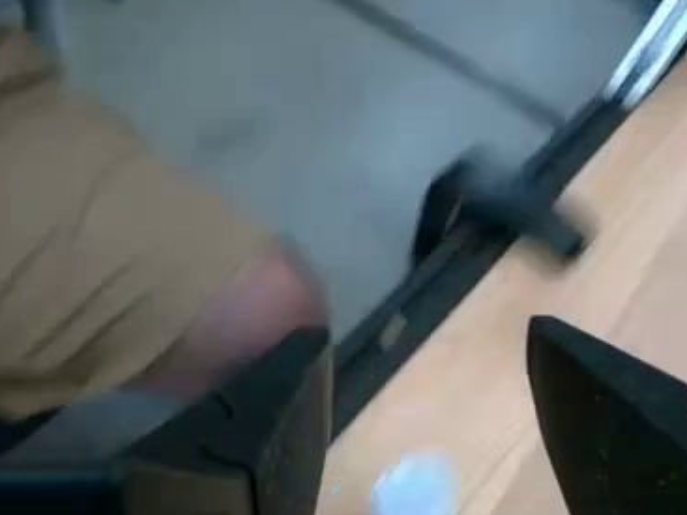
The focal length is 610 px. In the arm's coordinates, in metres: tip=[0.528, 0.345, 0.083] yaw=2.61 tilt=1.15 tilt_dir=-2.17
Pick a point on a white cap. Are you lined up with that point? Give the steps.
White cap: at (414, 497)
Going straight down, the gripper lands at: (374, 500)
Offset right in the picture: about 0.002 m
Offset up in the picture: about -0.015 m
Picture right, in the arm's axes = (cos(yaw), sin(yaw)) = (cos(2.61), sin(2.61)) = (-0.862, 0.507)
Picture up, in the arm's axes = (-sin(yaw), cos(yaw)) = (-0.507, -0.862)
Move = offset right * picture right + offset up * picture up = 0.002 * (-0.862, 0.507) + (-0.015) * (-0.507, -0.862) = (0.006, 0.014) m
Goal = tip + move = (0.528, 0.345) + (0.006, 0.014) = (0.534, 0.359) m
Length of the move = sqrt(0.006^2 + 0.014^2) = 0.015 m
Lined up (within 0.02 m)? 0.015 < 0.02, so yes
